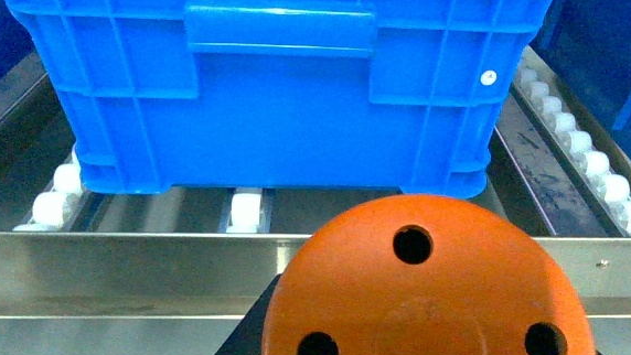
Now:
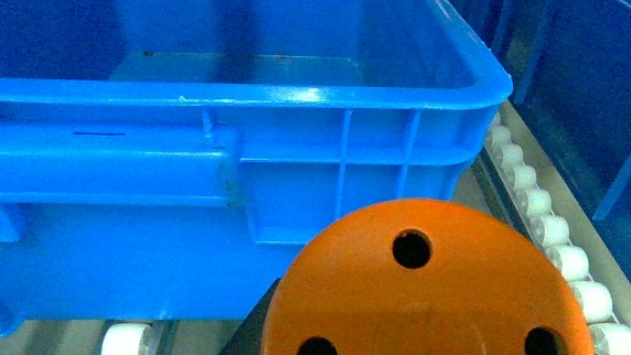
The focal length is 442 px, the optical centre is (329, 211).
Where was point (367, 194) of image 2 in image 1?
[456, 74]
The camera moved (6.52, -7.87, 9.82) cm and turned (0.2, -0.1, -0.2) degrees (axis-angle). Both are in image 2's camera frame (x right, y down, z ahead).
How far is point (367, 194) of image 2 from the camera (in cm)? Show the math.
Same point in image 1: (456, 74)
Lens distortion: small
Without the rotation = (456, 74) rotated by (-0.2, 0.1, 0.2) degrees = (457, 76)
Shift in y = 76 − 194 = -118 px
Pixels from centre = 76 − 211 = -135 px
Depth = (focal length × move down − pixels from centre × move ahead) ÷ shift = (442 × (-7.87) − (-135) × 9.82) ÷ (-118) = (-3478.54 − (-1325.7)) ÷ (-118) = -2152.84 ÷ (-118) = 18.2 cm
